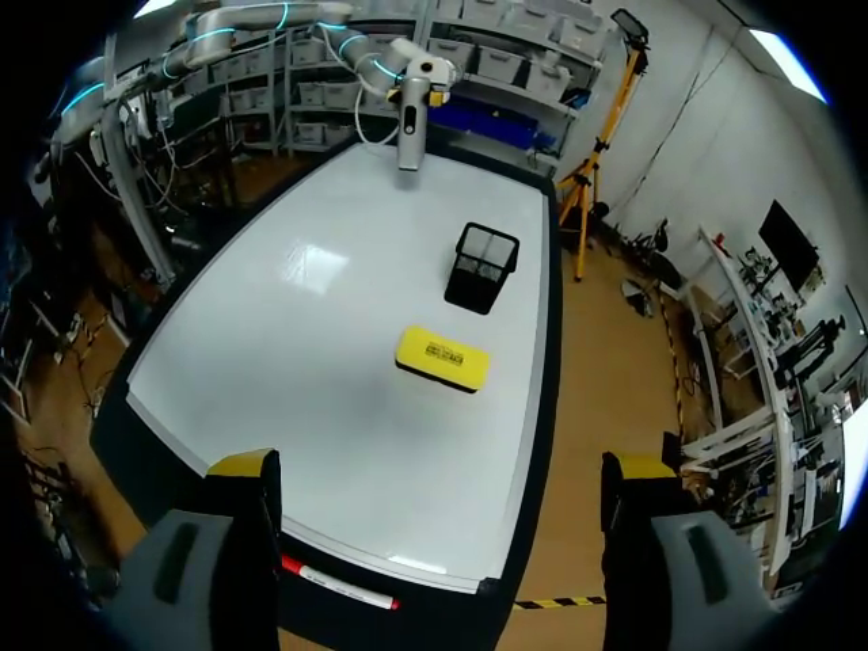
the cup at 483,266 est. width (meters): 0.069
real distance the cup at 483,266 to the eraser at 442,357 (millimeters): 122
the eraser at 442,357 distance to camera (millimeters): 342
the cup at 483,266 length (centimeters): 12.1
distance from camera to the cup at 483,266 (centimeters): 34.6
